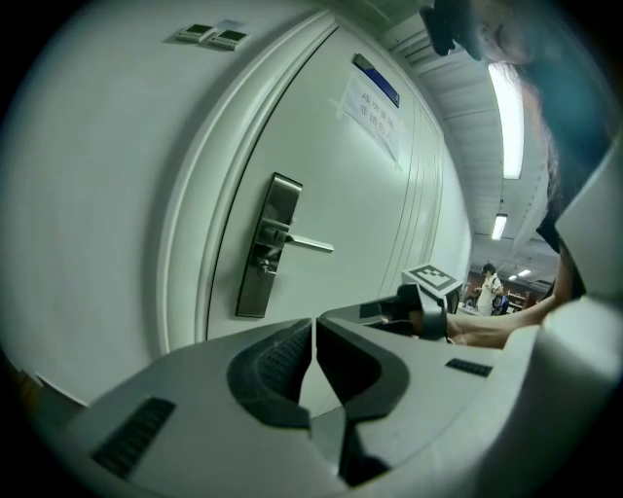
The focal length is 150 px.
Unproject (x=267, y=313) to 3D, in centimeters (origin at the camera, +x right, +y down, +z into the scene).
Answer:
(-11.1, 16.1, 33.4)

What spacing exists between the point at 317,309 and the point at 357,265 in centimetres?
18.7

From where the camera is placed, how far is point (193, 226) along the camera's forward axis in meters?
0.218

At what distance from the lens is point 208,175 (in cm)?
21.6

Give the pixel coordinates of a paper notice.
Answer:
(370, 101)

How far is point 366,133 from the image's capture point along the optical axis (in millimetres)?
385

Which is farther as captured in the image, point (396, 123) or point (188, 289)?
point (396, 123)

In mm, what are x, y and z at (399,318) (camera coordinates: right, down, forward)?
(101, 82, 146)

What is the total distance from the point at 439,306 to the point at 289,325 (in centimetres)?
15.5

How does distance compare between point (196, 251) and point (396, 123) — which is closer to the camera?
point (196, 251)

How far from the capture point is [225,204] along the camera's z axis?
25.2 cm

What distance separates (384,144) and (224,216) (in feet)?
1.837

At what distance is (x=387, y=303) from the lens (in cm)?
15.5

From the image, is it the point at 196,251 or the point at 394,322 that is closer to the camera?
the point at 394,322

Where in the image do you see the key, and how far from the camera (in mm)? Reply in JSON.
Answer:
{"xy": [261, 262], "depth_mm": 296}

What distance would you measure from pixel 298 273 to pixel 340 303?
19.4 cm

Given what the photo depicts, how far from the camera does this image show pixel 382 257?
0.517 meters

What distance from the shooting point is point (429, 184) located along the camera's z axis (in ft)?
2.172

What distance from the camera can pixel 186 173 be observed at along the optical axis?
0.621 feet
